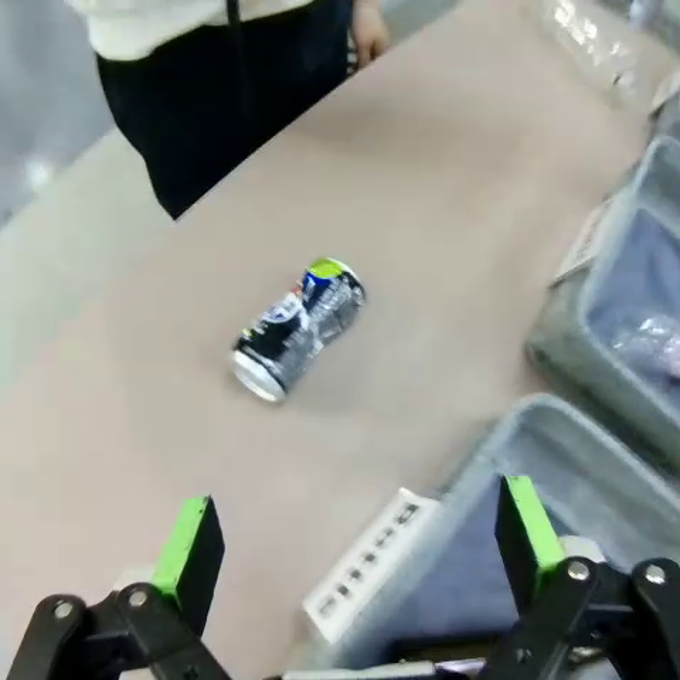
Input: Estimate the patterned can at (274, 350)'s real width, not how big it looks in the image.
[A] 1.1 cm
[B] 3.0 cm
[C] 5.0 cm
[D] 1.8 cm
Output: C
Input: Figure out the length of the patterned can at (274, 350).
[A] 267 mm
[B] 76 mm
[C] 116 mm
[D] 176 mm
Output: C
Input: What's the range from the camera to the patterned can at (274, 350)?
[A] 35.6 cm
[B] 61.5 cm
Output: A
